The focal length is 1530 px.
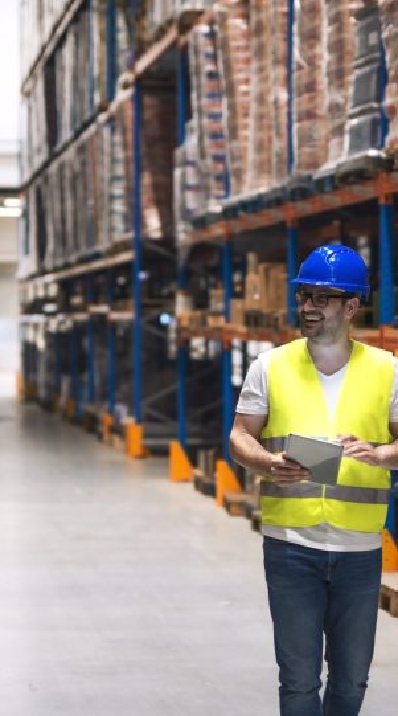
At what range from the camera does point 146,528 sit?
986 centimetres

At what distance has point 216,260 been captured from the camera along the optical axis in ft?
48.2

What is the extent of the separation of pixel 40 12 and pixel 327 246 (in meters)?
20.2

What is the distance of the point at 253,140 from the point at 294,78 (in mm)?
1108

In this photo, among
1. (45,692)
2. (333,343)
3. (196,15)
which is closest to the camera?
(333,343)

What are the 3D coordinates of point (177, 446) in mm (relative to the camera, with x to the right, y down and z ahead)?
(-175, 734, 12656)

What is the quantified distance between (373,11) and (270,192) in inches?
80.5

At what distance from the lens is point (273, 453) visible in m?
3.90

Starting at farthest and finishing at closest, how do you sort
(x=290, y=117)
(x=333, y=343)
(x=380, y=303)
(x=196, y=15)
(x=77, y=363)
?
1. (x=77, y=363)
2. (x=196, y=15)
3. (x=290, y=117)
4. (x=380, y=303)
5. (x=333, y=343)

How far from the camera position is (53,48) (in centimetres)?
2123

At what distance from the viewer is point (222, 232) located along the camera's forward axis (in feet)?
36.0

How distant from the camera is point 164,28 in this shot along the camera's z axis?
1254cm

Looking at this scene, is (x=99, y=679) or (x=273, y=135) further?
(x=273, y=135)

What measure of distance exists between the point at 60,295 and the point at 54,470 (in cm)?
911

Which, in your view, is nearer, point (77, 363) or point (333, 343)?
point (333, 343)

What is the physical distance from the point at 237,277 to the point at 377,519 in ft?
44.8

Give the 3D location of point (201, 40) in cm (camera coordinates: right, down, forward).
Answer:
(2, -231, 1111)

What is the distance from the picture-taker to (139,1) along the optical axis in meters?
13.9

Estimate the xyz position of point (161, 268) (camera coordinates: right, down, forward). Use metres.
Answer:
(-0.42, -1.01, 17.19)

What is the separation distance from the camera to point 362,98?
7552mm

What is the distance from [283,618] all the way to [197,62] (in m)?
7.94

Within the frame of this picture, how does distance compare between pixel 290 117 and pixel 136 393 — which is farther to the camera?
pixel 136 393

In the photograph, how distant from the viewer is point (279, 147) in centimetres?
926
